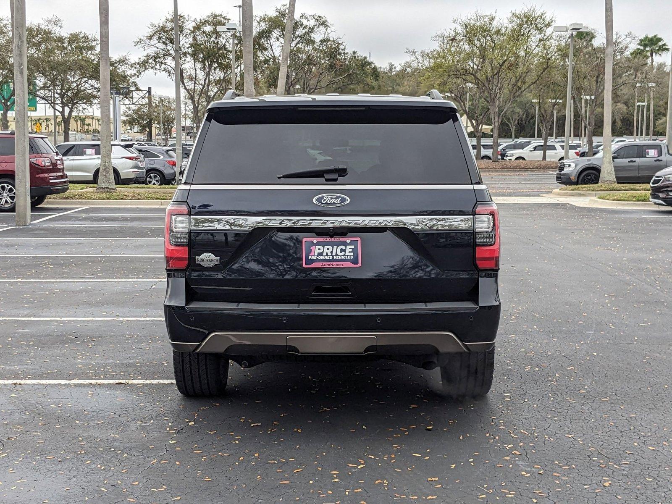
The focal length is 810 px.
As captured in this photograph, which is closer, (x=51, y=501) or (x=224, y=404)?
(x=51, y=501)

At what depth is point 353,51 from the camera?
52.4m

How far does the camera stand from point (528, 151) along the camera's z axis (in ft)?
179

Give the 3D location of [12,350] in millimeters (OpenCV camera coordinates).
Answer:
(-2730, 831, 6797)

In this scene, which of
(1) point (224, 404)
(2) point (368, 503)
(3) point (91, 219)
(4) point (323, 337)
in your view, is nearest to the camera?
(2) point (368, 503)

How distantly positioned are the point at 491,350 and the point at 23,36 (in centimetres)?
1510

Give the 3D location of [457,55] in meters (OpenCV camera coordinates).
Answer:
(7.08, -11.46, 46.94)

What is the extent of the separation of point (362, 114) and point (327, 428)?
191 centimetres

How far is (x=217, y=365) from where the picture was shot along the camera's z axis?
5.29 m

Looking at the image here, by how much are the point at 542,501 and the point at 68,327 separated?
521cm

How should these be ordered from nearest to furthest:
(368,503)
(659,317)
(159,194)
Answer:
(368,503) < (659,317) < (159,194)

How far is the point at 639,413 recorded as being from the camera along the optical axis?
203 inches

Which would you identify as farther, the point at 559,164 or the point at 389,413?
the point at 559,164

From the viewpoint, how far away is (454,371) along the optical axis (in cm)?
521

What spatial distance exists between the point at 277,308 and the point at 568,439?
1856 mm

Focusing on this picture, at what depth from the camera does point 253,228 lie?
4543 mm

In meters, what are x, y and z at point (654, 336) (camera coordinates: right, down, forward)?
(2.88, 0.77, 7.29)

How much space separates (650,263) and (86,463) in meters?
9.58

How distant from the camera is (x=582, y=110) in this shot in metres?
54.5

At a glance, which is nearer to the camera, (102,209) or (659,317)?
(659,317)

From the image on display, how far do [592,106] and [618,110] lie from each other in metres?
18.6

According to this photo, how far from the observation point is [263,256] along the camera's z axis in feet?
14.9

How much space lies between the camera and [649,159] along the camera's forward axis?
2870 cm
